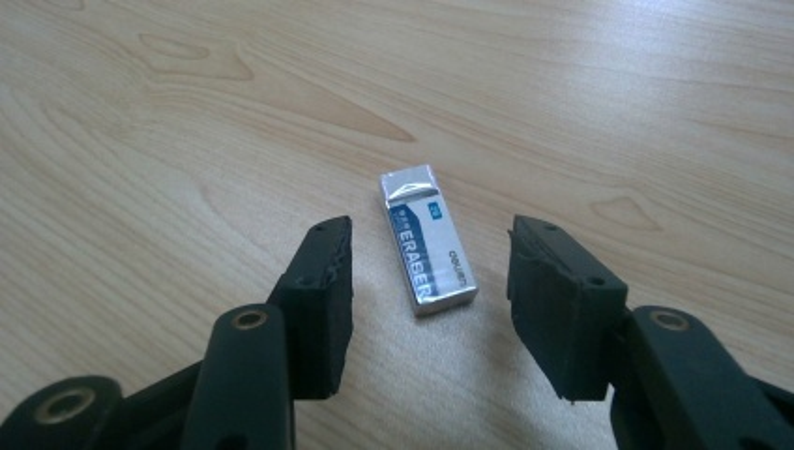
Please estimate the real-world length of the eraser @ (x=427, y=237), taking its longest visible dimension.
4.5 centimetres.

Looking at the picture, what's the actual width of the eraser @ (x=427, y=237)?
Around 1.7 centimetres, I'd say.

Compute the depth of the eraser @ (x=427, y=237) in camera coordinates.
Maybe 11.7 centimetres.

